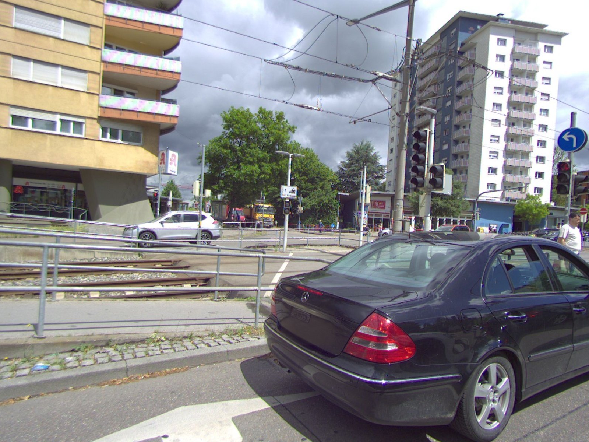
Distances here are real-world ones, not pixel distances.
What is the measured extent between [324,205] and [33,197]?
141 ft

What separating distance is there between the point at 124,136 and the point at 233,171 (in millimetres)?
9148

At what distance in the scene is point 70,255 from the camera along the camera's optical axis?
1169 centimetres

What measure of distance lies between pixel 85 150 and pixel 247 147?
12363 mm

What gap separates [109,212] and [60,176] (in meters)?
4.82

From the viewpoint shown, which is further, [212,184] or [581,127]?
[212,184]

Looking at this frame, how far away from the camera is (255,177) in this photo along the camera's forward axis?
3437 centimetres

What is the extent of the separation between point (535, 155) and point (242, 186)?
204 feet

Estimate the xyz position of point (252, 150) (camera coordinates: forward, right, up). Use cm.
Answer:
(3035, -357, 569)

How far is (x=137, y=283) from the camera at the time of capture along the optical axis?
26.6ft

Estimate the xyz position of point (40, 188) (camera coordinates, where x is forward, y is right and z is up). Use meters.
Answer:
(24.80, -17.67, 2.21)

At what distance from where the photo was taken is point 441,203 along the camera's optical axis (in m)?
49.4

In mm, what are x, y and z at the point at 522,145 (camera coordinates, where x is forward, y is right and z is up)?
(66312, 41023, 13082)

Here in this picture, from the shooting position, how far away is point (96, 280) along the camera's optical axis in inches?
305

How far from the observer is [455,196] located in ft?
166

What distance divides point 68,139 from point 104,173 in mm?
3001

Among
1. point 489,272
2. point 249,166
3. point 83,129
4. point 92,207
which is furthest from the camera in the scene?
point 249,166

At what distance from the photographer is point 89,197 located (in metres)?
24.1

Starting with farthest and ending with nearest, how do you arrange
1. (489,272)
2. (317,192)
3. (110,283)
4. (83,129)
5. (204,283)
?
(317,192) → (83,129) → (204,283) → (110,283) → (489,272)

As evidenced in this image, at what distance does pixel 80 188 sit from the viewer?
26.3m

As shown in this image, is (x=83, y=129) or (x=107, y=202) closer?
(x=83, y=129)

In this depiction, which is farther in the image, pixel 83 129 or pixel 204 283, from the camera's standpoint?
pixel 83 129

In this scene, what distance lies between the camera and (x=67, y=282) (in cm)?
741
